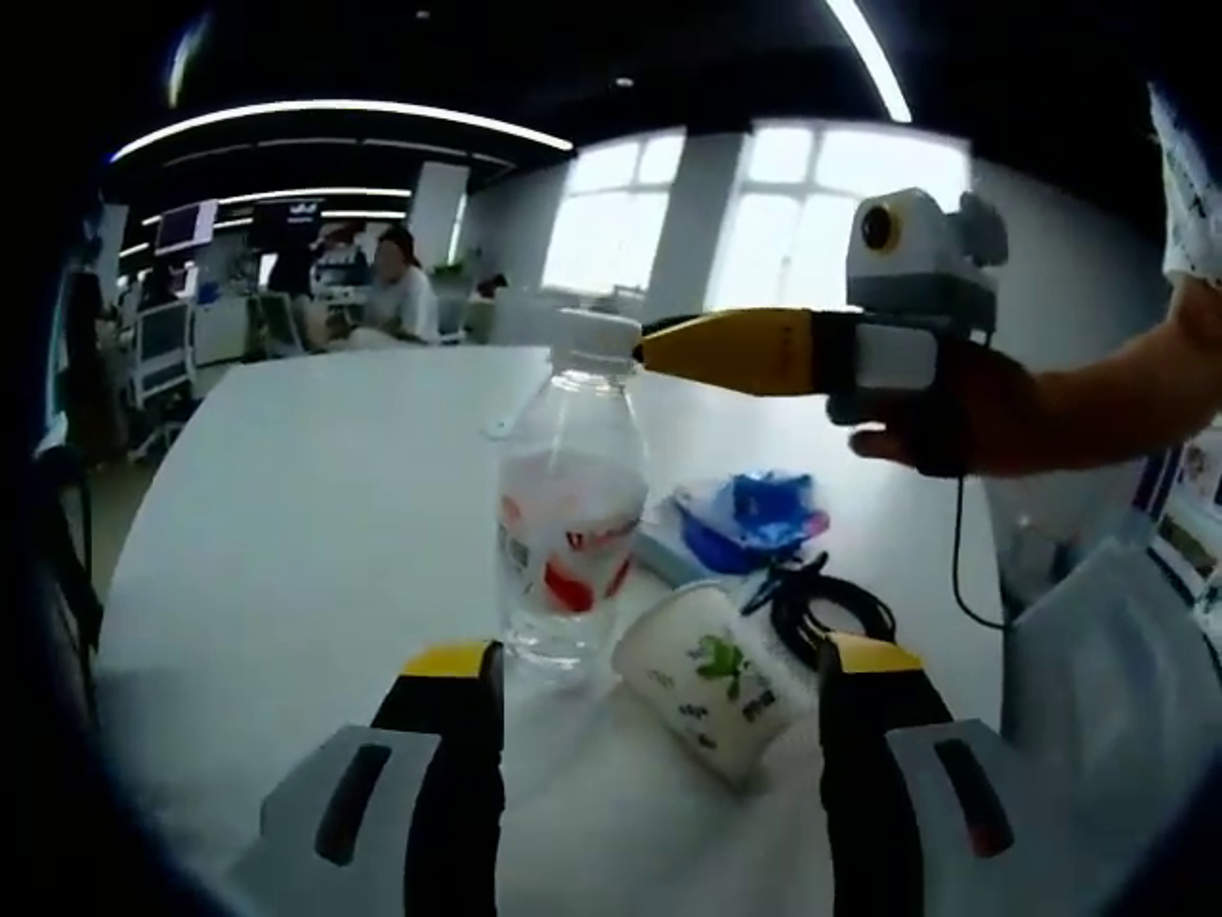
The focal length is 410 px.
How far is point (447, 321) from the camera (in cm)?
220.2
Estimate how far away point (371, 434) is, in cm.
38.9
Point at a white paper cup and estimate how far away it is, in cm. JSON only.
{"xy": [684, 660], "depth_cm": 15.9}
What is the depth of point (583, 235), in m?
3.660
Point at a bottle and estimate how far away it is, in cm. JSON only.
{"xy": [569, 482], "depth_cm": 13.7}
